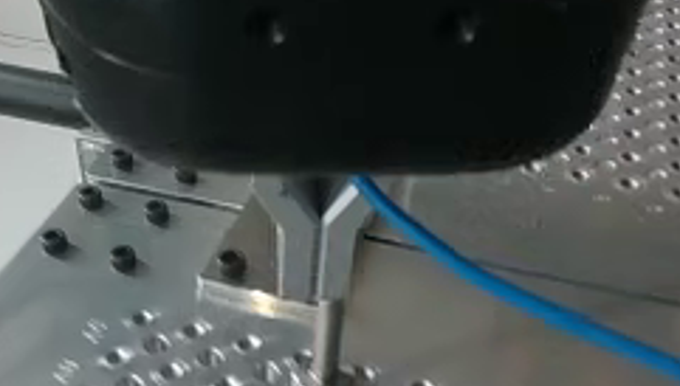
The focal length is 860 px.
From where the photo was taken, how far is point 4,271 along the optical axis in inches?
12.25

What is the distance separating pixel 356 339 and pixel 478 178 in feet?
0.366

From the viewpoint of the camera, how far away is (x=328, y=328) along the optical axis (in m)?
0.255

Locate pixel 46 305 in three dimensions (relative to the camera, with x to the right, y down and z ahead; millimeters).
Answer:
(-105, 40, 298)

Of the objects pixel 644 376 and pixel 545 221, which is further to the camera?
pixel 545 221

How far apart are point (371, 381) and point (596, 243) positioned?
11.7 centimetres

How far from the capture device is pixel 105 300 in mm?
303

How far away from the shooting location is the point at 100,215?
34.1 centimetres

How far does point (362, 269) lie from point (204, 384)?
80 mm

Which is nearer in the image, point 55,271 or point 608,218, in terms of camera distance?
point 55,271

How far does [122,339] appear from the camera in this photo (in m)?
0.288

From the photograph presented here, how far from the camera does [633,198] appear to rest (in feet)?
1.214

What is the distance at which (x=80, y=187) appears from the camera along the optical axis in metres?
0.348

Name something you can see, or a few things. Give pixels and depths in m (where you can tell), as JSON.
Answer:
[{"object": "blue cable", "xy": [577, 328]}, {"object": "thin post", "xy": [325, 356], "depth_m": 0.262}]

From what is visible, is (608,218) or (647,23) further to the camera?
(647,23)

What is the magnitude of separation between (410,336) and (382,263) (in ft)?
0.127

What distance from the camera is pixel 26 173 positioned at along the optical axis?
4.977 feet

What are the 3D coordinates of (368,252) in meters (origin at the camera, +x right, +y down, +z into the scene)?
(0.011, 0.023, 0.333)
